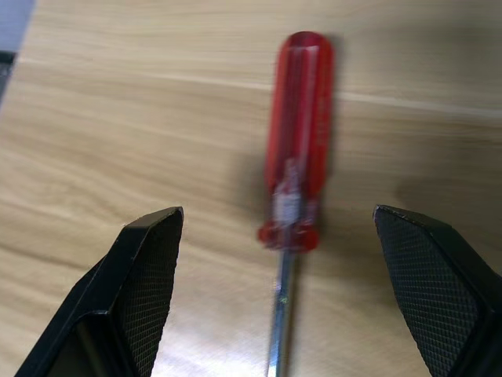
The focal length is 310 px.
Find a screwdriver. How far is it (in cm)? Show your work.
Position in the image: (300, 125)
Edges: (269, 202), (317, 207)
Size in pixels = √((317 − 269)² + (207 − 202)²) = 48 px
True size ≈ 2.1 cm
Depth = focal length × true size / size in pixels = 310 × 2.1 / 48 = 13.6 cm
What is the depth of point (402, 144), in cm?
12.7
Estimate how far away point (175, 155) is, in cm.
15.8
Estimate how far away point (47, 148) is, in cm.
18.3
